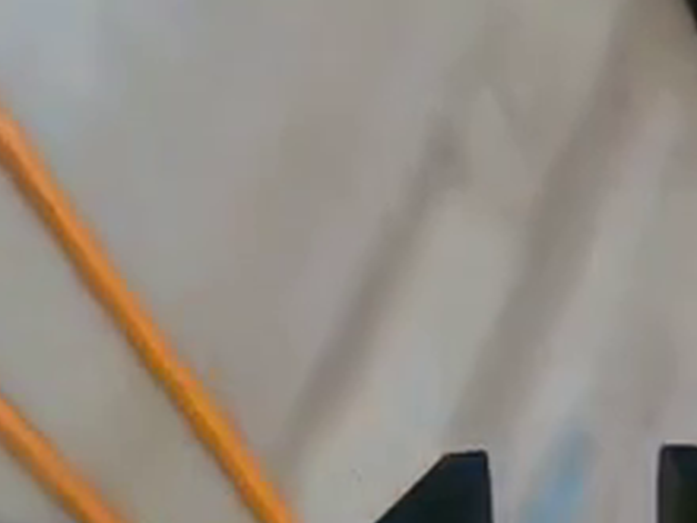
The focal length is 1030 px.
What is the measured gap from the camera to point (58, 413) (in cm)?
27.0

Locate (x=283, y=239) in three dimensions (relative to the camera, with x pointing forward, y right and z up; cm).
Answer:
(31.5, -1.9, 0.6)

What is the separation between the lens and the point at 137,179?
0.298 m

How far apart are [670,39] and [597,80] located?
54 mm

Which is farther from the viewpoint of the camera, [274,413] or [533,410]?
[533,410]

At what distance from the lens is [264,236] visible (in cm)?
31.2

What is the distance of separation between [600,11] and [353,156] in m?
0.143

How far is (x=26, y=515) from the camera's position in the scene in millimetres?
260

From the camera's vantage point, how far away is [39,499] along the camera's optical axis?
26.2 cm

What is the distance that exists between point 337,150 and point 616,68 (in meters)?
0.140

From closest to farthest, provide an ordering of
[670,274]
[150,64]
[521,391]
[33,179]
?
[33,179] < [150,64] < [521,391] < [670,274]

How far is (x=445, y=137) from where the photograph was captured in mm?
355

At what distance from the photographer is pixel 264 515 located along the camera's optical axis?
0.287 meters

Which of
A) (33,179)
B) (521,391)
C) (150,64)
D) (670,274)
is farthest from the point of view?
(670,274)

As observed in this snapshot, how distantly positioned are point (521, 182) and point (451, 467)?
0.904ft

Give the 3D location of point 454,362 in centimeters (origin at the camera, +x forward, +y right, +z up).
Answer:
(33.2, 3.5, -3.3)

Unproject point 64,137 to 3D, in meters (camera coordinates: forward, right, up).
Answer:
(0.291, -0.076, 0.033)

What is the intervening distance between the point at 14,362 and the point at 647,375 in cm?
22.2

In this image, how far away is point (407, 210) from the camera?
33.9cm

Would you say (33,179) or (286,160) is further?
(286,160)

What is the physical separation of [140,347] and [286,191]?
68 millimetres

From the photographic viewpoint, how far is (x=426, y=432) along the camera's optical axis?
32.0cm
